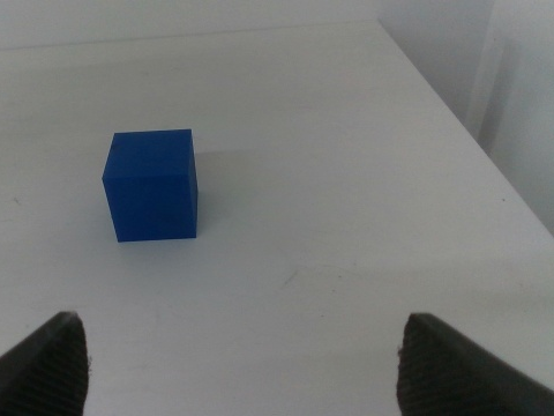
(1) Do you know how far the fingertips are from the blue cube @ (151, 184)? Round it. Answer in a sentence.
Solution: Distance is 19 centimeters.
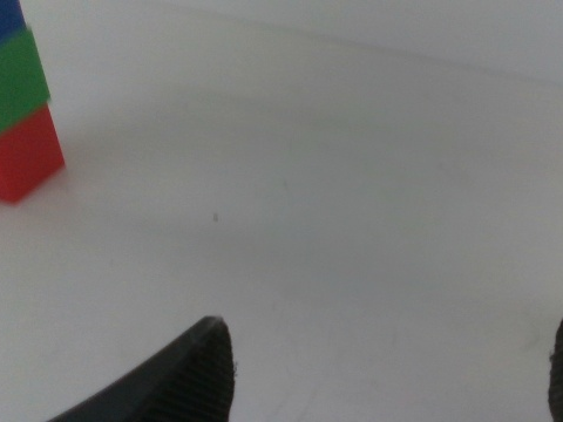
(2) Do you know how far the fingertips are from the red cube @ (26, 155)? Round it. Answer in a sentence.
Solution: Distance is 32 centimeters.
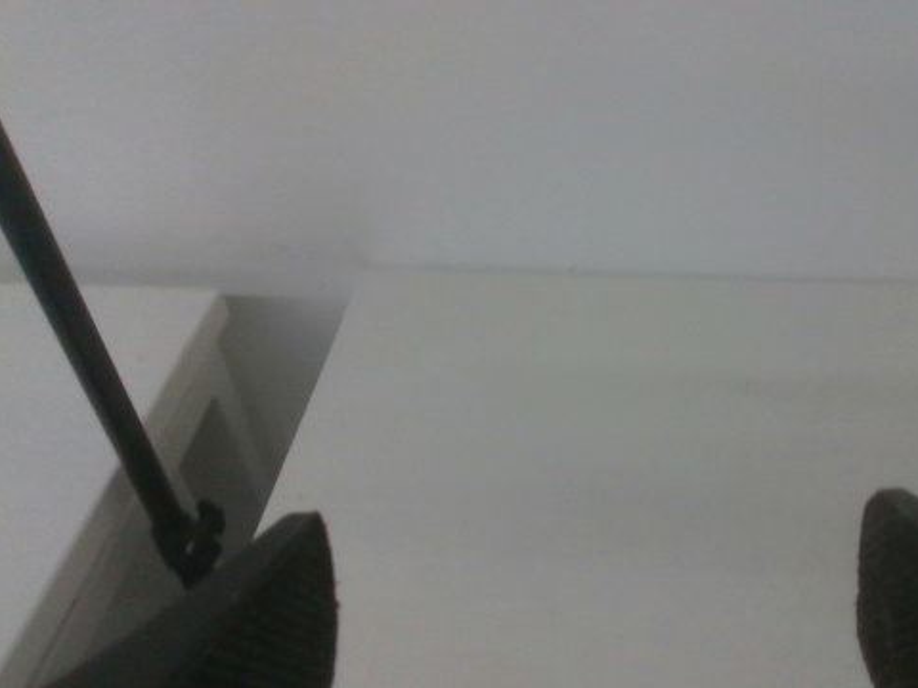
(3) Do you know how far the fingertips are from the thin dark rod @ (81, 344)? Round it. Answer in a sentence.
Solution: Distance is 41 centimeters.
